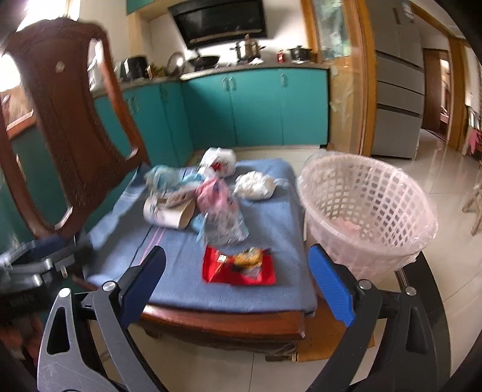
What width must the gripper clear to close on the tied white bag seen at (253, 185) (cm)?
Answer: Approximately 5.3 cm.
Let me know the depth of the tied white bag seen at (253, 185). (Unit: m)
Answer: It's 0.342 m away.
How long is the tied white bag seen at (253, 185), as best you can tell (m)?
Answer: That's around 0.076 m.
